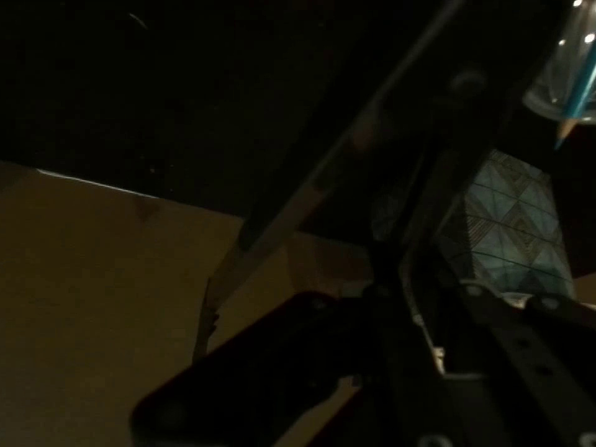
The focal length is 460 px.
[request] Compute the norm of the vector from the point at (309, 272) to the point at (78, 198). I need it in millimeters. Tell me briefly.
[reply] The distance is about 240 mm.
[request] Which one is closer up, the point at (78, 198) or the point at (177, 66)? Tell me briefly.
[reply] The closer one is the point at (177, 66).
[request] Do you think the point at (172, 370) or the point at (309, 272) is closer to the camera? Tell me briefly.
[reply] The point at (172, 370), it seems.
